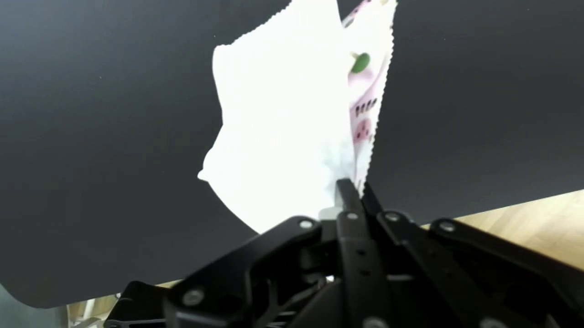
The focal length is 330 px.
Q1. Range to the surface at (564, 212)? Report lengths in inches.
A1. 55.9 inches

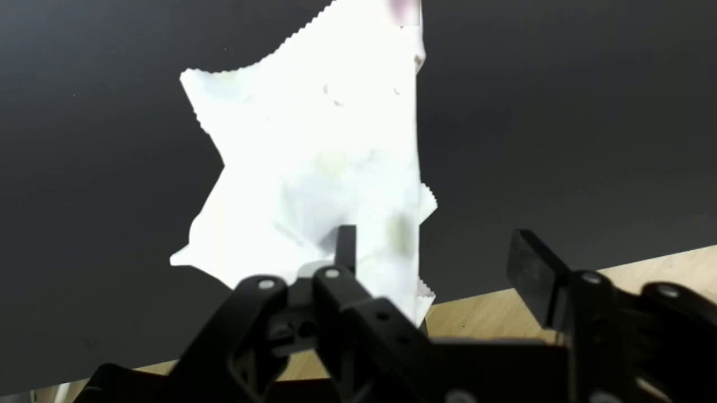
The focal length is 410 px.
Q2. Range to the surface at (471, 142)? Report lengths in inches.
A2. 16.5 inches

